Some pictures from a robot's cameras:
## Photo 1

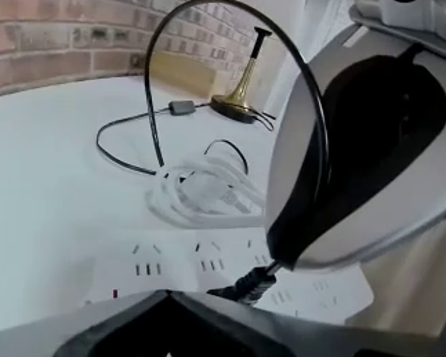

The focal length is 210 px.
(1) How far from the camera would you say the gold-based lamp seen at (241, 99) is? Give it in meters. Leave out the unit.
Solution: 0.519
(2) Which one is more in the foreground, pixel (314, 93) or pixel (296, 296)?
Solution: pixel (314, 93)
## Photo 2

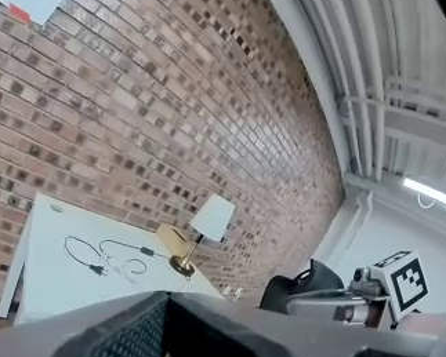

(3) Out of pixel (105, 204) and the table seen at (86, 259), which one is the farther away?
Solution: pixel (105, 204)
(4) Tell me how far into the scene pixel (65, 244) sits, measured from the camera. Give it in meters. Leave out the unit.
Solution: 0.483
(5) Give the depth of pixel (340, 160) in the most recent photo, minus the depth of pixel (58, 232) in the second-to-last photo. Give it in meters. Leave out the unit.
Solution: 2.742
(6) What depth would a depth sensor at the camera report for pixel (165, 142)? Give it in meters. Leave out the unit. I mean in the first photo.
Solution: 0.295
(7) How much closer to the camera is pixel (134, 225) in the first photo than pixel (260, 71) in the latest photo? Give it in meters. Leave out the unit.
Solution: 1.127
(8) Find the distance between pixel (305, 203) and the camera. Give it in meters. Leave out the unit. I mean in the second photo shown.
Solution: 2.479
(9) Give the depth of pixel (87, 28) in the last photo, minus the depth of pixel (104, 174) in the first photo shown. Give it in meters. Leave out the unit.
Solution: 0.391
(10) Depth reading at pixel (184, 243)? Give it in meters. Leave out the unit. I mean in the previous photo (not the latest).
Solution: 0.152
